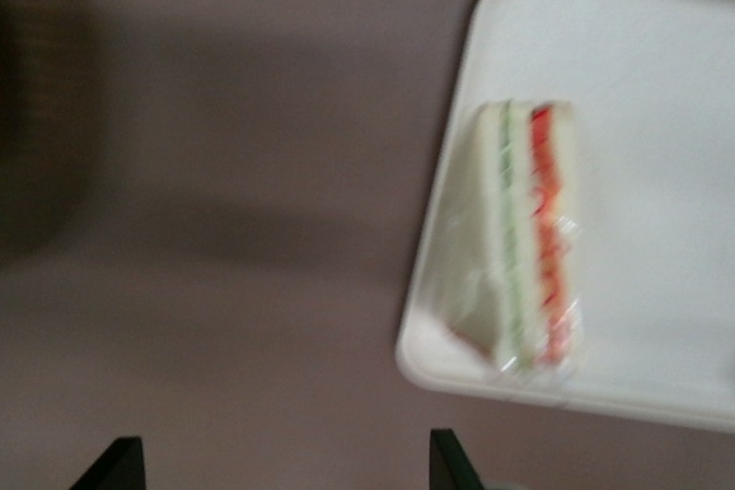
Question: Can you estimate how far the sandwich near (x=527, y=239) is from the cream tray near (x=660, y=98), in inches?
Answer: 4.8

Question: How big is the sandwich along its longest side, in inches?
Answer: 5.8

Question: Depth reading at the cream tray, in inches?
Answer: 10.8

